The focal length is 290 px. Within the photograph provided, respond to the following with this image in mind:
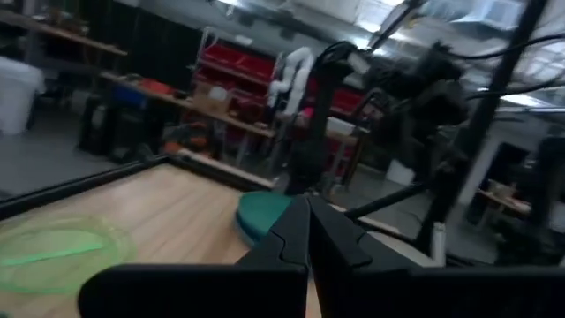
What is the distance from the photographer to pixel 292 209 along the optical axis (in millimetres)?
91

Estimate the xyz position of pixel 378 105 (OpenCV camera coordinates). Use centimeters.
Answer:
(13.1, -7.9, 40.1)

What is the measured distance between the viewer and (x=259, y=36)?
391.9cm

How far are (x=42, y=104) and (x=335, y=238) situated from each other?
4.284 m

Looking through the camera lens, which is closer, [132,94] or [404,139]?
[404,139]

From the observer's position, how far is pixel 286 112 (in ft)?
8.563

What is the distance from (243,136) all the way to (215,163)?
6.886 ft

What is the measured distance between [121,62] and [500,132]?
5272mm

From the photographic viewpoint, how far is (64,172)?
2028 mm

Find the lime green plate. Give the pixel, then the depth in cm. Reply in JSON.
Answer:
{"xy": [55, 253], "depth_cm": 32.1}

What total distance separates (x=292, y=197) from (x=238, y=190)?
0.138 meters

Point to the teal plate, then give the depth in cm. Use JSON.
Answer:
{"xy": [261, 213], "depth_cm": 56.3}

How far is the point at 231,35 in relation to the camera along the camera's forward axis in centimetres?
371.5

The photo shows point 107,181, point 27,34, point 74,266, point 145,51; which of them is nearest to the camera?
point 74,266

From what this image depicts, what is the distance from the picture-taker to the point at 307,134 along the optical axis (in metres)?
0.726

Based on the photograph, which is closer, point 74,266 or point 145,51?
point 74,266

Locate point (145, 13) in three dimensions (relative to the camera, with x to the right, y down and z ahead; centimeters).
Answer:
(-174.9, -185.4, 355.0)

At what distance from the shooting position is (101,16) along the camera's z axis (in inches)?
137.68

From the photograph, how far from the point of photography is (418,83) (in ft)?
1.431
